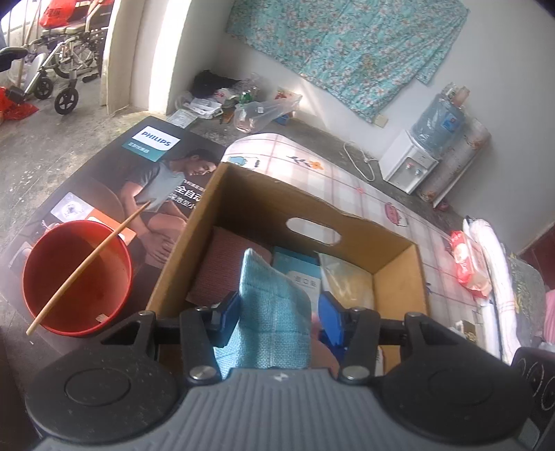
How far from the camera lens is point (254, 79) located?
4.976 feet

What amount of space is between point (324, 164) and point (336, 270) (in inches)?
12.83

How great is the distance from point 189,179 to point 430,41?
1.723m

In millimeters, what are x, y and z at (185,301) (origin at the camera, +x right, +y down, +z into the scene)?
(-107, 73, 271)

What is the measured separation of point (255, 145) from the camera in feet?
1.854

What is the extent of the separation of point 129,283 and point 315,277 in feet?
0.792

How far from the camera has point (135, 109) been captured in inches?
47.03

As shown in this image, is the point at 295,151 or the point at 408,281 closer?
the point at 408,281

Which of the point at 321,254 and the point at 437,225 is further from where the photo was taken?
the point at 437,225

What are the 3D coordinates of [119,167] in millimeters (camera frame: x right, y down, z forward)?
(-316, -136, 425)

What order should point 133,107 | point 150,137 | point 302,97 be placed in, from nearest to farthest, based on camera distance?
point 150,137
point 133,107
point 302,97

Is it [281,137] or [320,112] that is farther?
[320,112]

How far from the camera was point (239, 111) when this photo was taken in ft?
4.503

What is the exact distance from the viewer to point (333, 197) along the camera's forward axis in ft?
1.727

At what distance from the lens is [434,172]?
1.645 metres

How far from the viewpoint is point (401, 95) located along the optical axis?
143.6cm

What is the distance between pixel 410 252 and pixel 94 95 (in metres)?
1.858

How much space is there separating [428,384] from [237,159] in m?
0.530

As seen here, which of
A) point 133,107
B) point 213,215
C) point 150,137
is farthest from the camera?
point 133,107

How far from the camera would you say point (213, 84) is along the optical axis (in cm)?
139.7

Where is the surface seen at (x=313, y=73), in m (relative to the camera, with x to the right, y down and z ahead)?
(0.218, -1.074, 1.454)

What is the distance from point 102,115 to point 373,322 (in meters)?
1.595

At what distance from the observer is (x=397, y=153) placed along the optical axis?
1.611 meters
